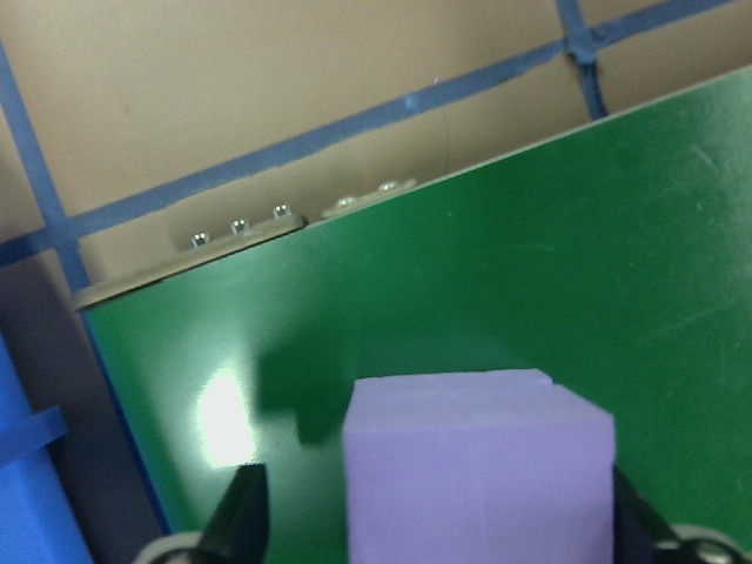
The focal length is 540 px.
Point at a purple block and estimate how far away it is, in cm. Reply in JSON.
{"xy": [482, 470], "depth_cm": 12.3}
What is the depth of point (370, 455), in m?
0.12
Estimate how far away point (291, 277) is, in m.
0.17
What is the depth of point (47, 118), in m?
0.24
